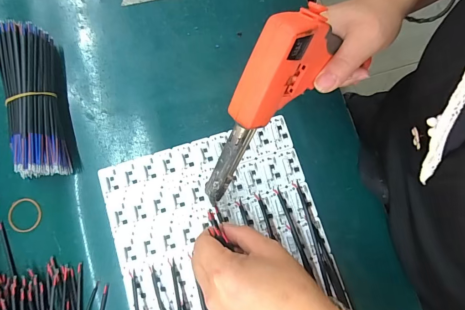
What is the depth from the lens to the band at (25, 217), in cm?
31.4
